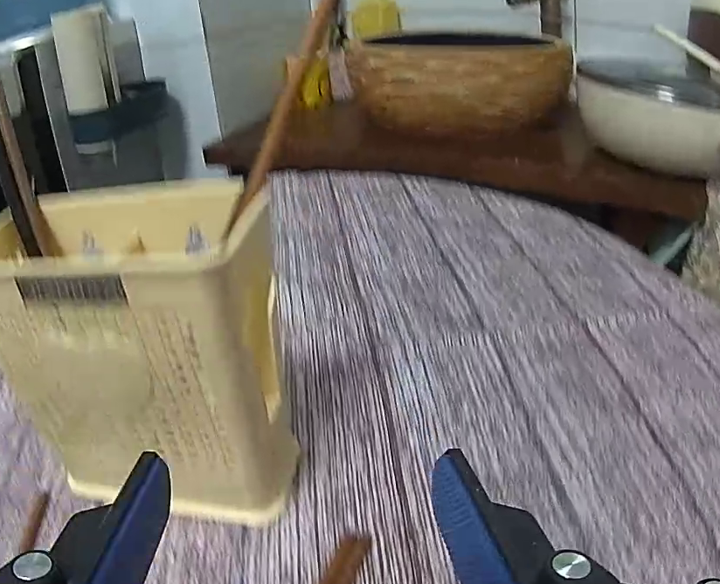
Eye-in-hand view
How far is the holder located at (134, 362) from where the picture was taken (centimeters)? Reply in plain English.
Approximately 19.7 cm.
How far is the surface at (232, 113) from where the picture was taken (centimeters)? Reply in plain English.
Approximately 94.6 cm.
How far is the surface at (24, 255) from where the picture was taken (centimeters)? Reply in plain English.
Approximately 23.6 cm.
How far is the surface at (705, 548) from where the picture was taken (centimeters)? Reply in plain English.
Approximately 21.2 cm.
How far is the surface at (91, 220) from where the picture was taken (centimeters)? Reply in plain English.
Approximately 24.2 cm.
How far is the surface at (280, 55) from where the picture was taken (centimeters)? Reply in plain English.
Approximately 104.9 cm.
